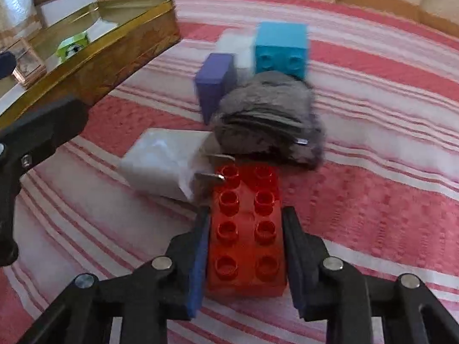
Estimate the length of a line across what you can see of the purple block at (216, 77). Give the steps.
Physical span ~ 4.1 cm
Edge pixels: (198, 103), (233, 54)
Apparent span = sqrt((233 - 198)**2 + (103 - 54)**2) = 60 px
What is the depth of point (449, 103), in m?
0.19
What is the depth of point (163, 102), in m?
0.20
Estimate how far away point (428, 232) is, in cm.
11.6
